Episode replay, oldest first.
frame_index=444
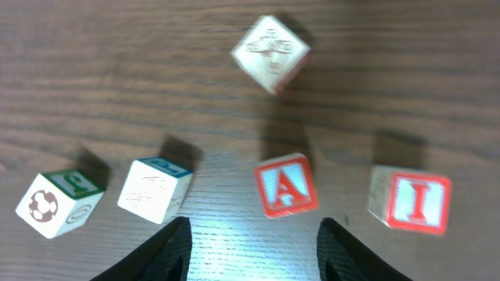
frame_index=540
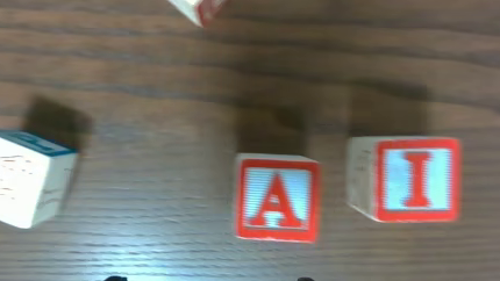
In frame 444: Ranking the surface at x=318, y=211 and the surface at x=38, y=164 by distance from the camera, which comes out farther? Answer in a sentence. The surface at x=38, y=164 is further.
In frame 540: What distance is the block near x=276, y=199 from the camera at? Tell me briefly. Estimated at 13.6 cm.
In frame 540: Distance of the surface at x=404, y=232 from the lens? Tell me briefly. 17.0 cm from the camera.
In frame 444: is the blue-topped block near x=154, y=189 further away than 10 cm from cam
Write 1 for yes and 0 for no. 1
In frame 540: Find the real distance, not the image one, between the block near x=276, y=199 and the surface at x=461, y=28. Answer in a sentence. It comes to 10.8 cm.
